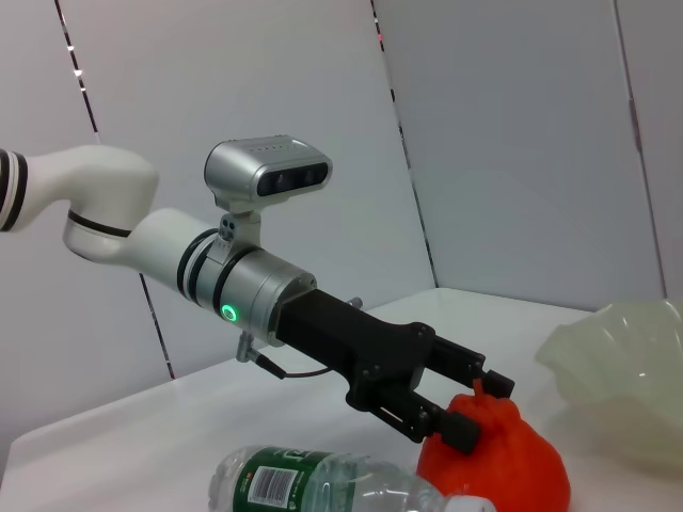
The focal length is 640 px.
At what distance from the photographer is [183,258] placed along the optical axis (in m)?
0.46

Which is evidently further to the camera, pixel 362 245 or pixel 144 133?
pixel 362 245

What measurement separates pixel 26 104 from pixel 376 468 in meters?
0.62

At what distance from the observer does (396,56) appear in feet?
2.89

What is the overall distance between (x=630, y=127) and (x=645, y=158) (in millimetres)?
31

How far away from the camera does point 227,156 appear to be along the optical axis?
41.2 cm

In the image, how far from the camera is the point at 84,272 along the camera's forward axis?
2.597ft

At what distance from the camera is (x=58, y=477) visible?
1.988 ft

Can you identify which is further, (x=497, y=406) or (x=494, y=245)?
(x=494, y=245)

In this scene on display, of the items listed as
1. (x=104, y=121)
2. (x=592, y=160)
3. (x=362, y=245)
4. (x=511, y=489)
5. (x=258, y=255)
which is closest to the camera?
(x=511, y=489)

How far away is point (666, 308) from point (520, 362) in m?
0.14

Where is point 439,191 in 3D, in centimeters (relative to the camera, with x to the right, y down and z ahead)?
(12.4, -9.1, 88.8)

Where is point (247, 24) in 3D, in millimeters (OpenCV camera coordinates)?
(-130, -300, 835)

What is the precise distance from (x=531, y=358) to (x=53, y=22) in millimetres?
646

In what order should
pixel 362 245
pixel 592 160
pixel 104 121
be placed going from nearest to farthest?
1. pixel 592 160
2. pixel 104 121
3. pixel 362 245

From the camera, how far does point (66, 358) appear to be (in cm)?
78.9

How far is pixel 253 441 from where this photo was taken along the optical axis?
57.9cm

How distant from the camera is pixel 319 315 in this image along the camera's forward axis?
1.368 ft

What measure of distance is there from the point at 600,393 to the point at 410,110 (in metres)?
0.53

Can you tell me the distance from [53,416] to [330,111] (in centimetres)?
52.1

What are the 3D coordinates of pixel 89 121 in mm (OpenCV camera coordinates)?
(-309, -162, 775)

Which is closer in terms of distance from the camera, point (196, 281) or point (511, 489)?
point (511, 489)

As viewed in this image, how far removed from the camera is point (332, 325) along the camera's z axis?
0.41 m
